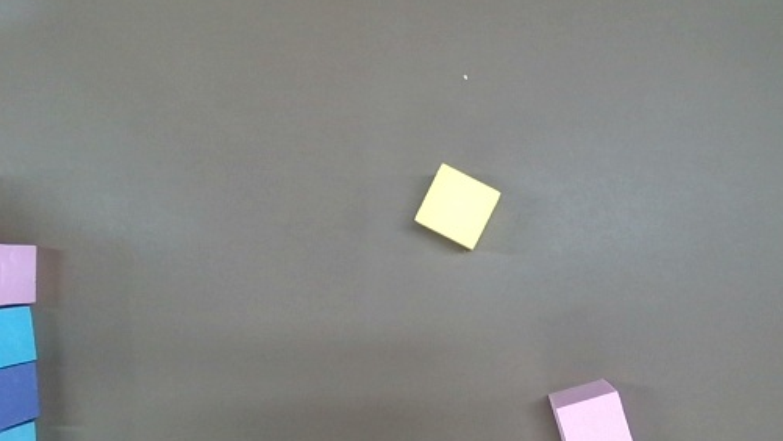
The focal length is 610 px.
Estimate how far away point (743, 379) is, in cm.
61.7
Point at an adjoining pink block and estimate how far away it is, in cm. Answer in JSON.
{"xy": [591, 416], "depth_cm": 56.5}
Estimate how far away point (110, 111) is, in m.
0.64
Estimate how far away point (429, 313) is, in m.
0.63
